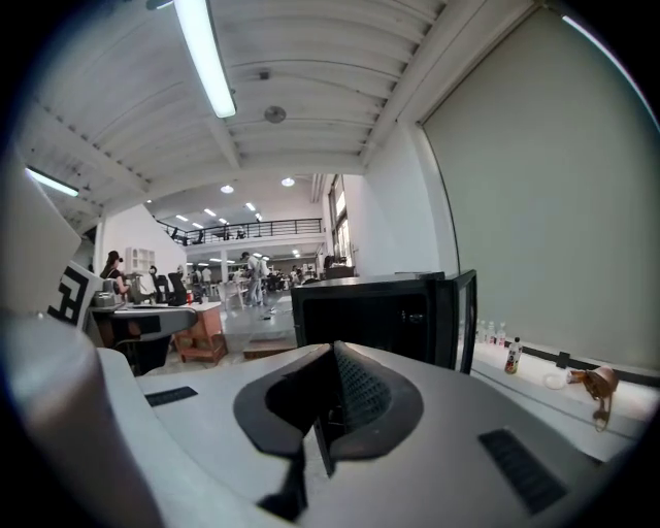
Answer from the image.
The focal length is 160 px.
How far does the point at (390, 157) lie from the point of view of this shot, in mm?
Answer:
1770mm
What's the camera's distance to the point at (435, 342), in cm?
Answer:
30.7cm
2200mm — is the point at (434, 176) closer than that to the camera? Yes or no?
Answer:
Yes
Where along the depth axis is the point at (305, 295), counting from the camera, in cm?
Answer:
44.3cm
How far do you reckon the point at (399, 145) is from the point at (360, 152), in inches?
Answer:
42.5in
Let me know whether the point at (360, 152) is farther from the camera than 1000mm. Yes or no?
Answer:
Yes
